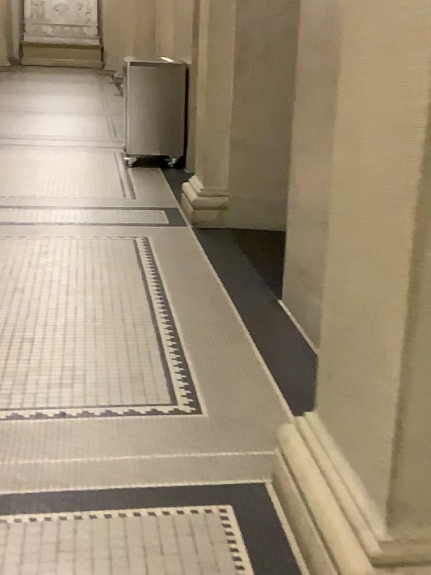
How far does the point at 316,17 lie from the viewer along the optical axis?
4046 millimetres

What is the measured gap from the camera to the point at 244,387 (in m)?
3.38

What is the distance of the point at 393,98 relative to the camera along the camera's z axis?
2.01 m

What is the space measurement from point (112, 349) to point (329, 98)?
4.75 feet

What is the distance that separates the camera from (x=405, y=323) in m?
1.83

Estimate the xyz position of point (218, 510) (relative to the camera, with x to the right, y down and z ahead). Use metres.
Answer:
(0.01, 0.63, 2.52)

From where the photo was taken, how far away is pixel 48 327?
396 centimetres

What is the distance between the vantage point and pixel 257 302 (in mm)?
4429

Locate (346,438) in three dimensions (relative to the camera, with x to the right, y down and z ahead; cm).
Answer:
(32, 37, 220)

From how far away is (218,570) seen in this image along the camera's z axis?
2237 millimetres

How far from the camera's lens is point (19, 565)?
87.4 inches

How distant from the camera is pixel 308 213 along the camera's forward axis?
4.17 metres

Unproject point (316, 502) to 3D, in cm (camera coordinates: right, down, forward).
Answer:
(26, 55, 231)
